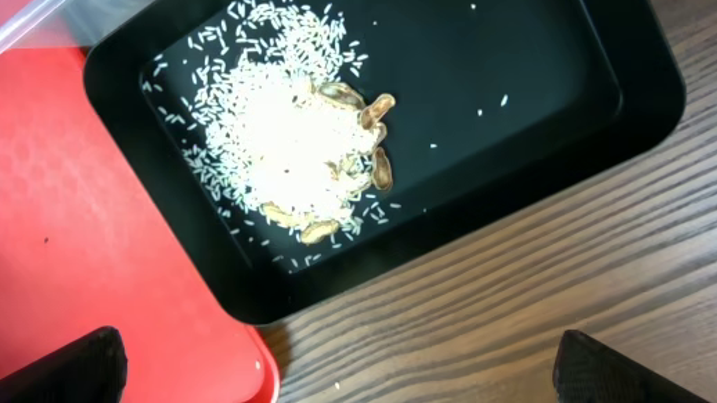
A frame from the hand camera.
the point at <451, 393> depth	0.316 metres
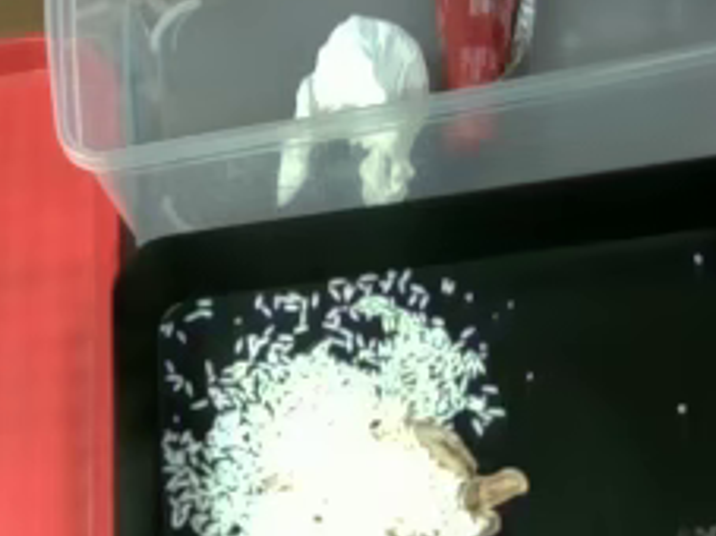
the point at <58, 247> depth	0.455 metres
